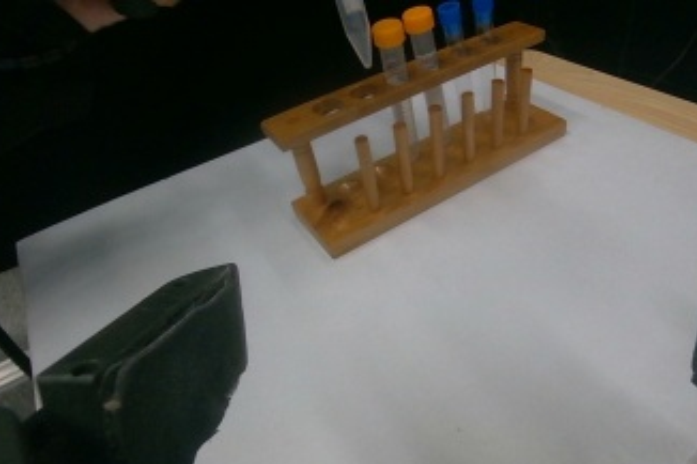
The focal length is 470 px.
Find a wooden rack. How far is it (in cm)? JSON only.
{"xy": [353, 208], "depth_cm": 35.2}
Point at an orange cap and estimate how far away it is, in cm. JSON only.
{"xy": [420, 26], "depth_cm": 32.1}
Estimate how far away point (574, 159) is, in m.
0.391
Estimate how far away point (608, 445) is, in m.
0.220
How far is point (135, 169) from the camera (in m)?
0.478
